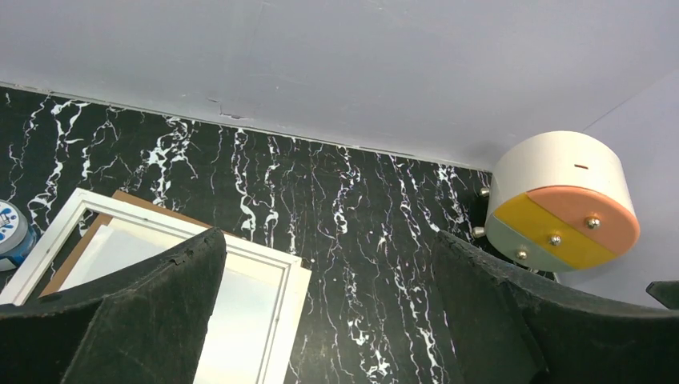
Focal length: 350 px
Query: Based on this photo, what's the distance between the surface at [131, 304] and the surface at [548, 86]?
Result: 813 mm.
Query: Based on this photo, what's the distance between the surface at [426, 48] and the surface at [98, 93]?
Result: 555 mm.
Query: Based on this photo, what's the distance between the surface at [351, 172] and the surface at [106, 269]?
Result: 450 mm.
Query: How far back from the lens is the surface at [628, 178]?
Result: 731 mm.
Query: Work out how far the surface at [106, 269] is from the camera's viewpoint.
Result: 452 mm.
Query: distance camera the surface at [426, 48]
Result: 579 mm.
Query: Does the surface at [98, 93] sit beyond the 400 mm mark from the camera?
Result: Yes.
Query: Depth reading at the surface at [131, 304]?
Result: 81 mm.
